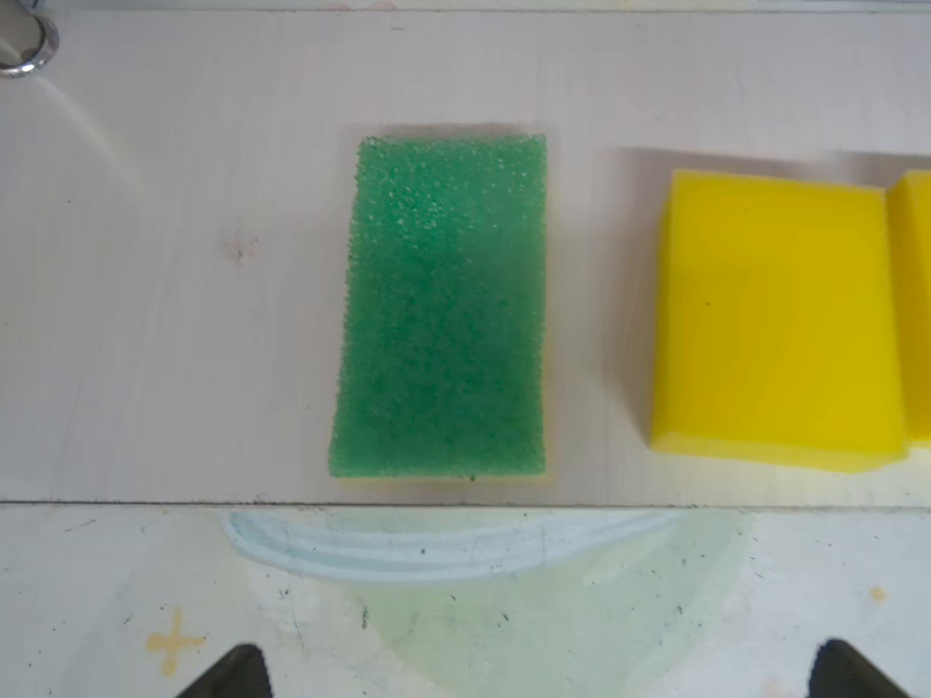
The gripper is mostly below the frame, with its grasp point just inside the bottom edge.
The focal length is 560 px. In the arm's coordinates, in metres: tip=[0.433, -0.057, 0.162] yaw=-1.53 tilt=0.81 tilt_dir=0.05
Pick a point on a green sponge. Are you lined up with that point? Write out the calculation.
Green sponge: at (444, 323)
Going straight down, the gripper lands at: (543, 620)
Offset right in the image ≈ -0.030 m
Offset up in the image ≈ 0.088 m
Image right, in the arm's axes = (cos(yaw), sin(yaw)) = (cos(-1.53), sin(-1.53)) = (0.041, -0.999)
Image up, in the arm's axes = (-sin(yaw), cos(yaw)) = (0.999, 0.041)
Move = offset right × image right + offset up × image up = -0.030 × (0.041, -0.999) + 0.088 × (0.999, 0.041) = (0.087, 0.034) m
New position = tip + move = (0.433, -0.057) + (0.087, 0.034) = (0.520, -0.023) m
Distance to move = √(0.087² + 0.034²) = 0.093 m
Lined up (within 0.02 m)? 0.093 ≥ 0.02, so no
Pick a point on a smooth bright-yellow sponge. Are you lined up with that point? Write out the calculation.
Smooth bright-yellow sponge: at (774, 315)
Going straight down, the gripper lands at: (543, 620)
Offset right in the image ≈ 0.073 m
Offset up in the image ≈ 0.086 m
Image right, in the arm's axes = (cos(yaw), sin(yaw)) = (cos(-1.53), sin(-1.53)) = (0.041, -0.999)
Image up, in the arm's axes = (-sin(yaw), cos(yaw)) = (0.999, 0.041)
Move = offset right × image right + offset up × image up = 0.073 × (0.041, -0.999) + 0.086 × (0.999, 0.041) = (0.089, -0.069) m
New position = tip + move = (0.433, -0.057) + (0.089, -0.069) = (0.522, -0.126) m
Distance to move = √(0.089² + (-0.069)²) = 0.113 m
Lined up (within 0.02 m)? 0.113 ≥ 0.02, so no
